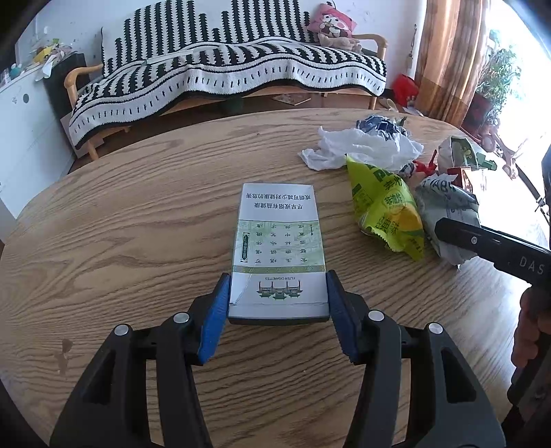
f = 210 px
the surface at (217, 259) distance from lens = 156 millimetres
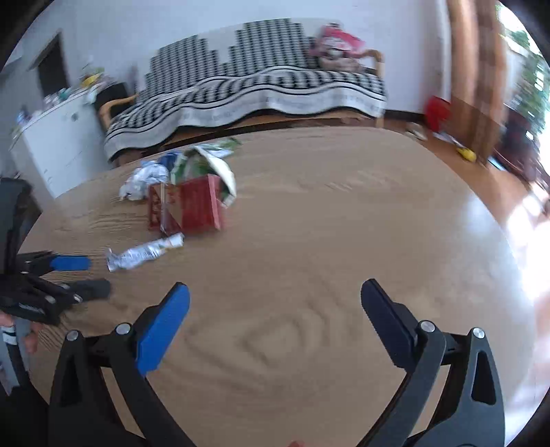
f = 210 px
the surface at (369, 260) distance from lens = 176 millimetres
